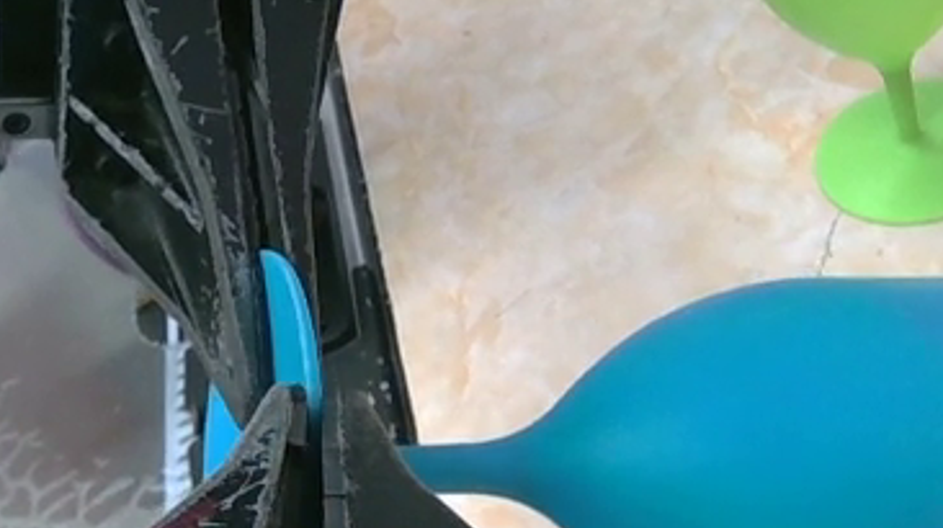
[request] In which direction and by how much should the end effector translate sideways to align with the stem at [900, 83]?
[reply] 20.9 cm to the right
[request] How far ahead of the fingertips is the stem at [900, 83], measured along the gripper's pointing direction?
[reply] approximately 20.9 cm
